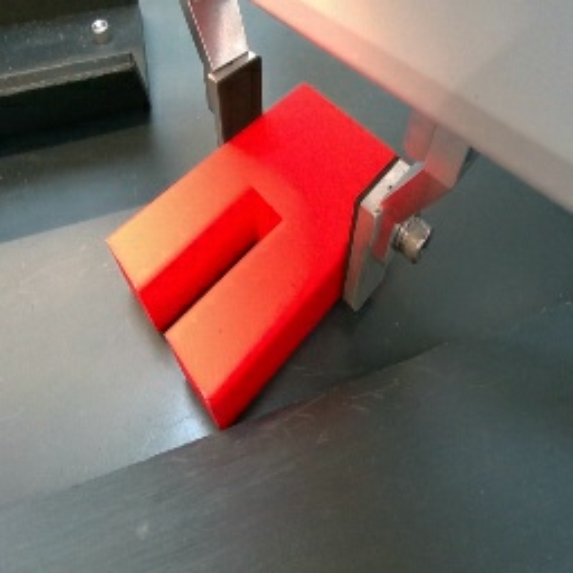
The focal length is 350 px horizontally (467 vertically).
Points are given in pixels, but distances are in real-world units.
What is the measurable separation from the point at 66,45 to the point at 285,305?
188 mm

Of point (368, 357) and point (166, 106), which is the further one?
point (166, 106)

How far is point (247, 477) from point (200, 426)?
3.6 centimetres

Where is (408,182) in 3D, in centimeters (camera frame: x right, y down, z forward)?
(3.8, -2.3, 10.4)

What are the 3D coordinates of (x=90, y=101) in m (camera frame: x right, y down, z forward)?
(-0.089, -0.065, 0.163)

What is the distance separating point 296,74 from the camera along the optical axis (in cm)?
20.5

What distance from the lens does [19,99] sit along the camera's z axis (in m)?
0.146

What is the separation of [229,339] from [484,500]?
0.245ft

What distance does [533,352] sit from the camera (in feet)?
0.358

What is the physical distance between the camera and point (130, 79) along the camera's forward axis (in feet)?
0.513

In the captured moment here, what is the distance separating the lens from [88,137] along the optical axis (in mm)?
181

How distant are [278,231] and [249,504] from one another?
0.238ft

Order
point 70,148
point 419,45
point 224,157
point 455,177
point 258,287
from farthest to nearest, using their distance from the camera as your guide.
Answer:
point 70,148
point 224,157
point 258,287
point 455,177
point 419,45

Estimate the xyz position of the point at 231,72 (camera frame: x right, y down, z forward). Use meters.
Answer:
(-0.020, -0.065, 0.141)

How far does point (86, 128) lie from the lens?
0.603 feet

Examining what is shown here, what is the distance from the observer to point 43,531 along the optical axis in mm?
91

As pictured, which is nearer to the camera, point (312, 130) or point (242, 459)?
point (242, 459)

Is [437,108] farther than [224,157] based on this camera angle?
No

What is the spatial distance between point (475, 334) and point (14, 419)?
17.3 centimetres

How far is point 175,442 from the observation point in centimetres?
12.0

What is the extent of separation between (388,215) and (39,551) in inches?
4.58

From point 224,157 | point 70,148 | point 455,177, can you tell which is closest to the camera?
point 455,177

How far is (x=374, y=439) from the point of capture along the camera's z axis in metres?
0.093
